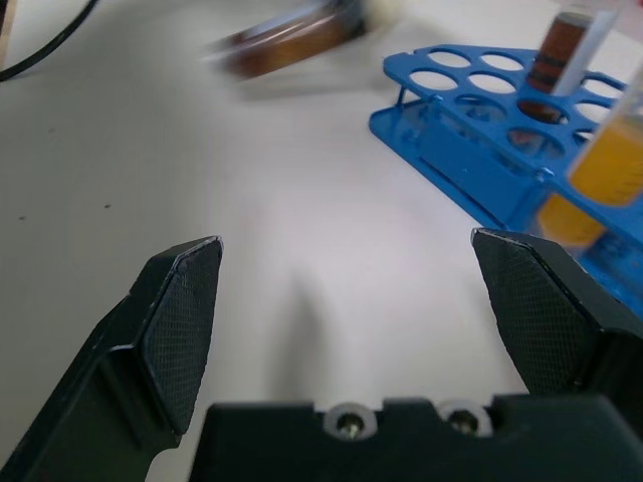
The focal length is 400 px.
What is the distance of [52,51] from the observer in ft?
0.928

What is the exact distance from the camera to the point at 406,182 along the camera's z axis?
23.0 cm

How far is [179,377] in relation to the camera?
71 millimetres

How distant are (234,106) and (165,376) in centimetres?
22.2

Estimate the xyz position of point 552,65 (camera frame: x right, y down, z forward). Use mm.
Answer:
(130, -97, 220)

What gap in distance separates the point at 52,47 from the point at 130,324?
0.305 m

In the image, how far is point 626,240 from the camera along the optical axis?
0.520ft

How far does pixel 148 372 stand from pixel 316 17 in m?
0.241

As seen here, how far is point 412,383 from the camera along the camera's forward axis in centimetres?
14.9

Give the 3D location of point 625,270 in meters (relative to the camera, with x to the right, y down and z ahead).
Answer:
(0.146, 0.015, 0.187)

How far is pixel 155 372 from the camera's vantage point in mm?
63

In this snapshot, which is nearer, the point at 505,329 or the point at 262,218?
the point at 505,329

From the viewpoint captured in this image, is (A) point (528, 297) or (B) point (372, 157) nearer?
(A) point (528, 297)

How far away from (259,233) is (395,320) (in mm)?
74

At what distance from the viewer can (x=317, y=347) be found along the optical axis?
154 millimetres

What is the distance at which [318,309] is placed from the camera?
6.51 inches

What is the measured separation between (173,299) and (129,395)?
0.055 ft

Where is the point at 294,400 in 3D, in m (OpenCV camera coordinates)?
(-0.008, 0.056, 0.140)

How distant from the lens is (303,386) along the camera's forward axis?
143 mm

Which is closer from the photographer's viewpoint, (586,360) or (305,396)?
(586,360)

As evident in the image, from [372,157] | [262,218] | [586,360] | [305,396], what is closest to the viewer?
[586,360]

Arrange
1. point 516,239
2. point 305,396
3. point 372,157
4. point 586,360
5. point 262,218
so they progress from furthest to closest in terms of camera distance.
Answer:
point 372,157
point 262,218
point 305,396
point 516,239
point 586,360

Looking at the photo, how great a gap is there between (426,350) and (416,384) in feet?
0.049
